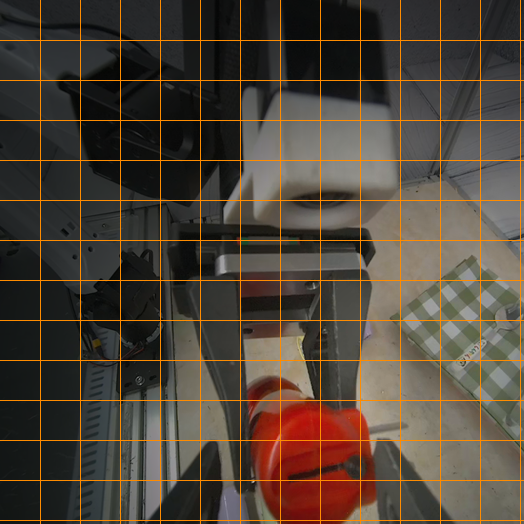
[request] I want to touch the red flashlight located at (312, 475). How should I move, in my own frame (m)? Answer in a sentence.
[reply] Reaching the red flashlight located at (312, 475) means the fingers travel 0.003 m right, 0.003 m down and 0.007 m back.
